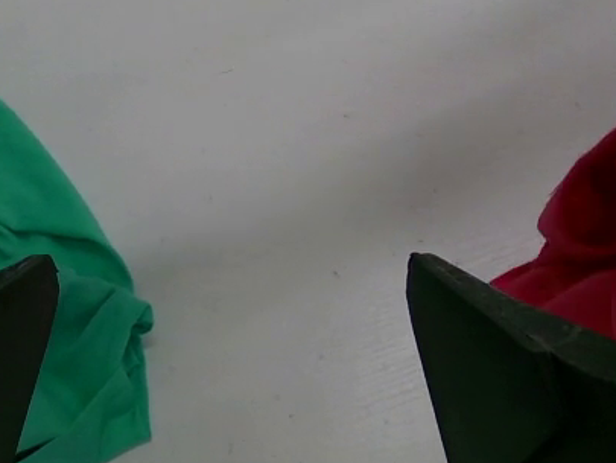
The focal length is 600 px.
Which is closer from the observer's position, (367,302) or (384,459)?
(384,459)

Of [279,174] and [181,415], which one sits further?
[279,174]

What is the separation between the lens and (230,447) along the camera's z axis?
260mm

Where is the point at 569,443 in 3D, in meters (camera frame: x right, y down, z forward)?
(0.033, 0.027, 0.080)

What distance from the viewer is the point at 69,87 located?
36.4cm

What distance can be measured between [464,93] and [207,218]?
0.155 metres

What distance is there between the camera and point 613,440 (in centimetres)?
7.0

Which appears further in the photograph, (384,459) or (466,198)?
(466,198)

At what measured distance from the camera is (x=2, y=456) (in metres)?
0.117

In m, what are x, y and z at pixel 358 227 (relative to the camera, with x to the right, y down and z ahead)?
(0.024, -0.002, 0.301)

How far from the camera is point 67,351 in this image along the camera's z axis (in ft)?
0.851

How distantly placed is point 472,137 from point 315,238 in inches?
3.87

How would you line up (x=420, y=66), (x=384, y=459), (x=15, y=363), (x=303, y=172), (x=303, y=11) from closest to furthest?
1. (x=15, y=363)
2. (x=384, y=459)
3. (x=303, y=172)
4. (x=420, y=66)
5. (x=303, y=11)

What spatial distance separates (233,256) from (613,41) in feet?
0.779

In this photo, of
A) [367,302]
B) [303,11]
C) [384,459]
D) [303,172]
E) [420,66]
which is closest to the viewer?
[384,459]

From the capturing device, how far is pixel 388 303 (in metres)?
0.282

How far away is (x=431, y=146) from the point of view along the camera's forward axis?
1.041 ft

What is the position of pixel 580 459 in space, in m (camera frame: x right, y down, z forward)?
(0.033, 0.028, 0.077)

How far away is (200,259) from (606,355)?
0.236 metres

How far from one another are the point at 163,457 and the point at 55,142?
0.196 metres

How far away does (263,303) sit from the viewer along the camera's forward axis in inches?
11.32

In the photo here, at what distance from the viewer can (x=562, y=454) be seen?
0.268ft

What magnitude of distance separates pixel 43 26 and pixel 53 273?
12.30 inches
